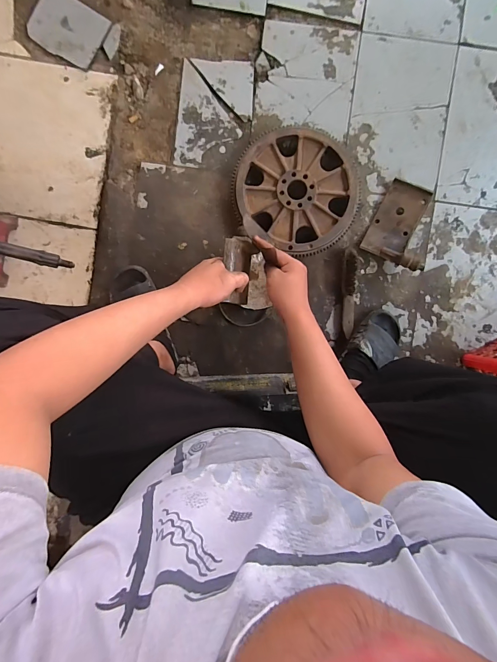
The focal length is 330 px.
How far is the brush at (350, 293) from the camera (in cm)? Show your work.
Edge pixels: (352, 248), (346, 339)
Physical size across the view ≈ 24.3 cm
Size in pixels = √((352 - 346)² + (339 - 248)²) = 91 px
Depth = focal length × physical size / size in pixels = 330 × 24.3 / 91 = 88.1 cm
